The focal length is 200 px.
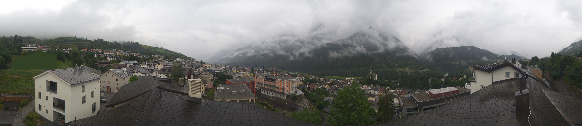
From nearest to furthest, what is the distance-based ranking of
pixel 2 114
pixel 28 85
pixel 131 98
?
pixel 131 98 < pixel 2 114 < pixel 28 85

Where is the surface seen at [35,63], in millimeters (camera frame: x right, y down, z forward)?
(-21558, 57, 17266)

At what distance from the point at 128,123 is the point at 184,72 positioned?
152 feet

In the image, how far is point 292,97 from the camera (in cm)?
4097

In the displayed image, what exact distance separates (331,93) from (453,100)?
37.1m

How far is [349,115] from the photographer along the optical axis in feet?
41.6

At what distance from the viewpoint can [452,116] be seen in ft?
21.0

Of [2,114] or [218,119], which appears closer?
[218,119]

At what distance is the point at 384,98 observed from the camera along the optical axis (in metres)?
20.1

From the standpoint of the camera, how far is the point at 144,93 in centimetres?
1182

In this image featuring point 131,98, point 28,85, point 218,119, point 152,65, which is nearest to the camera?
point 218,119

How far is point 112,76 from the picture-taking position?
28.7 m

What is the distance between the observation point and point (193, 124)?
5910 mm

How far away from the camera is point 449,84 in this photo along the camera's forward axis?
71.1m

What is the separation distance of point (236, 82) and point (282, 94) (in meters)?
10.1

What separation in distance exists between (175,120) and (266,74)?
174ft

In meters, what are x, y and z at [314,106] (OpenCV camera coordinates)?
(4.34, 7.97, 37.53)

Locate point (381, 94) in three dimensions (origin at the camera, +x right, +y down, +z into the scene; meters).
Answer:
(30.90, 10.78, 69.50)

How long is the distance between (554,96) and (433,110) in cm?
474

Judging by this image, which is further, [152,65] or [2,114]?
[152,65]

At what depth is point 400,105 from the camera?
29.8 m

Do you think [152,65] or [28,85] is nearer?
[28,85]

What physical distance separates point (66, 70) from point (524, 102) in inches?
864
